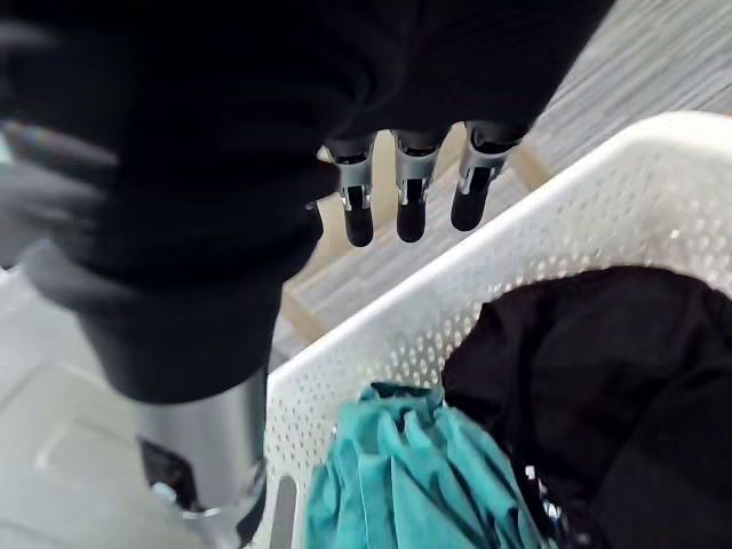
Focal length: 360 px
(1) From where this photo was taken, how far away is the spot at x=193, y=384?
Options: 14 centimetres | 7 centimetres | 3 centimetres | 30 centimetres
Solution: 7 centimetres
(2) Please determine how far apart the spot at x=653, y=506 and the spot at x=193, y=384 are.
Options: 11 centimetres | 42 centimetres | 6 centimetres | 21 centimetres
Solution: 21 centimetres
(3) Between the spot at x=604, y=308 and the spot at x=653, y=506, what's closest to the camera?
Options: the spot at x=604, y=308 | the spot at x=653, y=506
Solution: the spot at x=653, y=506
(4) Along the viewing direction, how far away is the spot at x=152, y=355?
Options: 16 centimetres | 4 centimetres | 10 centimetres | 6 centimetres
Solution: 6 centimetres
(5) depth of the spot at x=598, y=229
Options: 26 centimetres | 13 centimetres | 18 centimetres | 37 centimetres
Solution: 26 centimetres
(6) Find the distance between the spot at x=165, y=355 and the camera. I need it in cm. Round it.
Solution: 6 centimetres
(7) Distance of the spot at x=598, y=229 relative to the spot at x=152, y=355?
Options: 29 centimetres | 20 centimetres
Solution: 29 centimetres
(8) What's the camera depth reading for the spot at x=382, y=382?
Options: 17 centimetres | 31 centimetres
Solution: 31 centimetres
